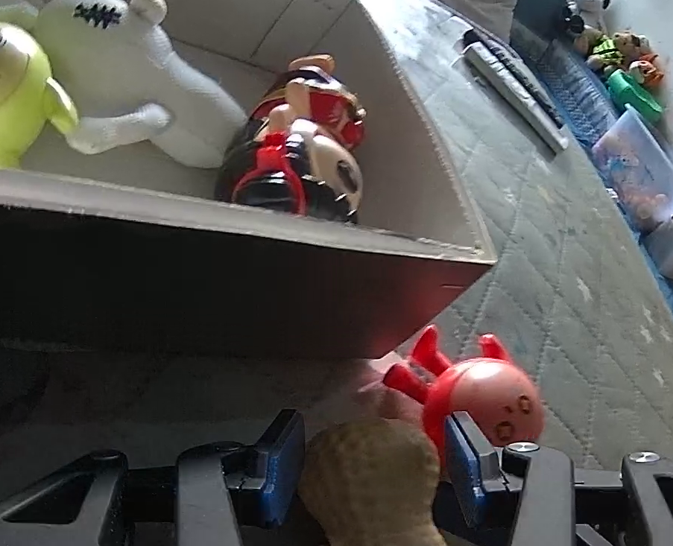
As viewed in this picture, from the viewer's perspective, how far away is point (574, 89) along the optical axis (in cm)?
199.7

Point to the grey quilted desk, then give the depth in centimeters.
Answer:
(582, 303), 39.2 centimeters

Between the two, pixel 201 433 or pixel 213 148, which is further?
pixel 213 148

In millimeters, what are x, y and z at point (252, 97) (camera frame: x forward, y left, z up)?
(281, 45, 92)

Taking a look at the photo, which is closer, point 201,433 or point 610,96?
point 201,433

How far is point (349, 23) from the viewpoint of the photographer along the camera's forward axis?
0.906ft

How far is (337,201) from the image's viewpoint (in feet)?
0.59

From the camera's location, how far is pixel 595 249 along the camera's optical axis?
18.77 inches

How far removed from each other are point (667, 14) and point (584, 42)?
0.41m

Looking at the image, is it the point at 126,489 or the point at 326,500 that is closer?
the point at 126,489

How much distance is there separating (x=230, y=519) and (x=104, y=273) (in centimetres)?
7.4

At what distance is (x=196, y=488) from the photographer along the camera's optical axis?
0.09 m

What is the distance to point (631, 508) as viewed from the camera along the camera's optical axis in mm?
75

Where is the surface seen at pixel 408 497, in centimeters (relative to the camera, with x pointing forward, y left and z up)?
(14.0, -1.9, -6.1)

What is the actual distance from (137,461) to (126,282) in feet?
0.18

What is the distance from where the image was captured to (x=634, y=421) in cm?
34.5

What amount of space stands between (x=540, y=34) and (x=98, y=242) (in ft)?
7.88

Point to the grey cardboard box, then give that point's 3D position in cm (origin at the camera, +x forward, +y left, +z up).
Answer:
(135,214), at (11.2, 4.3, 1.3)

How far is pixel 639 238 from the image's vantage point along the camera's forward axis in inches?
64.98
